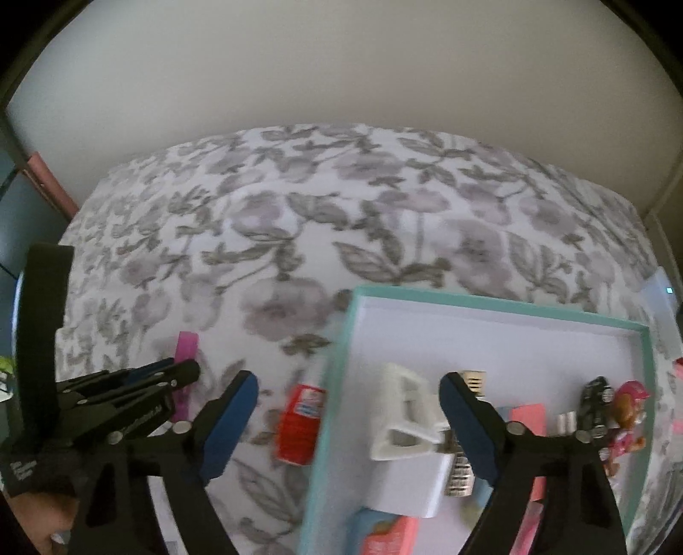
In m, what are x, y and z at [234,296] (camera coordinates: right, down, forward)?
(-0.097, -0.004, 0.215)

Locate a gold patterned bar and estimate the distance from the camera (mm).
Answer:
[463,474], 119 mm

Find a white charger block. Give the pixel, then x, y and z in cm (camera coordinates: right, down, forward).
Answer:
(410, 487), at (3.5, 10.2, 11.5)

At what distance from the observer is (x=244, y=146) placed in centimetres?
32.9

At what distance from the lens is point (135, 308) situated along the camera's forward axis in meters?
0.23

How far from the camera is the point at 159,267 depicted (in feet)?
0.80

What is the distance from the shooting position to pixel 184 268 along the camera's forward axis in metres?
0.24

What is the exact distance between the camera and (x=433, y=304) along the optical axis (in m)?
0.17

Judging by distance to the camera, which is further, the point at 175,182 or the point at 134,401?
the point at 175,182

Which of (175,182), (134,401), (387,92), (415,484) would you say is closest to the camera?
(134,401)

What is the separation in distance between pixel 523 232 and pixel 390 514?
26.0cm

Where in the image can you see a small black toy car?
[596, 406]

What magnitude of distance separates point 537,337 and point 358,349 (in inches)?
5.58

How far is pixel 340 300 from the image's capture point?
7.93 inches

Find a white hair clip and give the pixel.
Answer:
[406,414]

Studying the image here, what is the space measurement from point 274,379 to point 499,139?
0.43m

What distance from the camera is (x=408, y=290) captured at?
166mm

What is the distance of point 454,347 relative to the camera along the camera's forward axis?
17.3cm

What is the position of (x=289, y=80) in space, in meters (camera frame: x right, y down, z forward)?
(-0.088, -0.344, 0.295)

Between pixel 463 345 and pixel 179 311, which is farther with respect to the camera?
pixel 179 311

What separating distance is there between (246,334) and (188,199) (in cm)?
23.6
